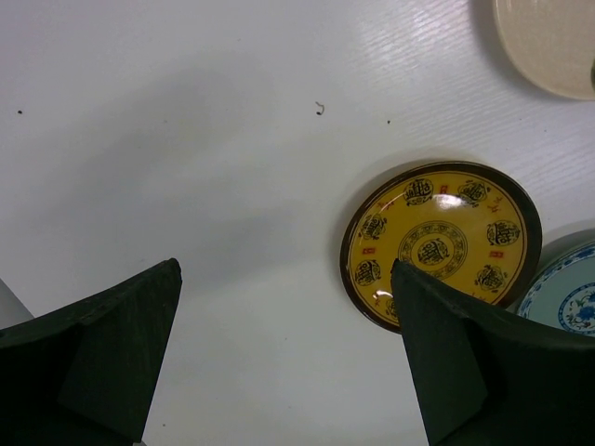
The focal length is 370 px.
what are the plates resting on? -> they're on a pale, whitish surface.
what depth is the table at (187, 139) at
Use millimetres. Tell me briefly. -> Close to 264 mm.
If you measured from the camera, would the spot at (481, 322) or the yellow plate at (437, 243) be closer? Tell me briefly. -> The spot at (481, 322), I think.
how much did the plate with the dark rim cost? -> can't tell the price of it from a photo.
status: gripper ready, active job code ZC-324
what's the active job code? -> ZC-324
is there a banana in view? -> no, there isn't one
